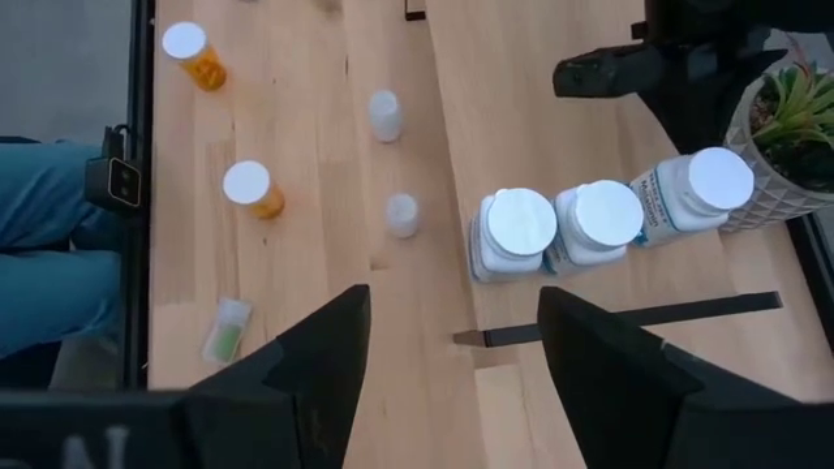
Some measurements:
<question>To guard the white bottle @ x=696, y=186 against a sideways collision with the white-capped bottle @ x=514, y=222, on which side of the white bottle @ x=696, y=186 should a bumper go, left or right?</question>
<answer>left</answer>
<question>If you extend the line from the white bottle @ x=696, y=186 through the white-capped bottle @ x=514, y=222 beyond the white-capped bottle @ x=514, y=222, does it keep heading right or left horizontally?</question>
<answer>left</answer>
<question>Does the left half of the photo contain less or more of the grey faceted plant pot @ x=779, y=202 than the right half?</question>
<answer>less</answer>
